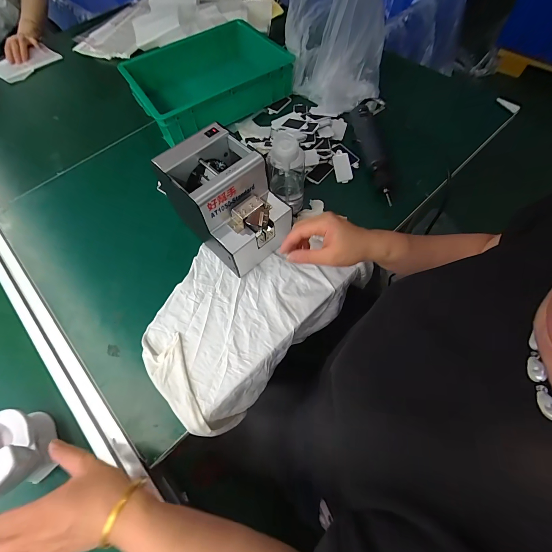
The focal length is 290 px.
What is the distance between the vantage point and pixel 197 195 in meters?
0.39

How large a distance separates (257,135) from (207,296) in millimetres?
366

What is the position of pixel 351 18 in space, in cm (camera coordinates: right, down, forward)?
(14.6, -49.4, 55.5)

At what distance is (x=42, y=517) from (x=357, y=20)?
875 millimetres

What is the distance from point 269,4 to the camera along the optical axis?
2.706 ft

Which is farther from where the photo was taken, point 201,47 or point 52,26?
point 52,26

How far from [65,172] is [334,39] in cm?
62.2

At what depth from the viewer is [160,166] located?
418 mm

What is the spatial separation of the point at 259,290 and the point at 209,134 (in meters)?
0.26

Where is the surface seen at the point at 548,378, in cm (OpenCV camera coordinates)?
(15.2, 5.7, 16.1)

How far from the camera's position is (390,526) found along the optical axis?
0.559 feet

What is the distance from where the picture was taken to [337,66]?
61.8 cm

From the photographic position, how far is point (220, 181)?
1.325 feet

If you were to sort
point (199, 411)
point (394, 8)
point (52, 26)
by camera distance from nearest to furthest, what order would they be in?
point (199, 411)
point (52, 26)
point (394, 8)

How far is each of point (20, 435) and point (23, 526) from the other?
12.3cm

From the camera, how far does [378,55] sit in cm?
66.0

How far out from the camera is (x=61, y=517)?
0.890 ft

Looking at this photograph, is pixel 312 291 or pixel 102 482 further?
pixel 312 291

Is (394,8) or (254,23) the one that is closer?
(254,23)

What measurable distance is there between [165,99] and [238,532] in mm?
869

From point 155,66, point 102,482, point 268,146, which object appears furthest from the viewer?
point 155,66

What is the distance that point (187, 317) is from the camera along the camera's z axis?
46.4 centimetres

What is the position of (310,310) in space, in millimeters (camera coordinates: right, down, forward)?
(55, 56, 463)
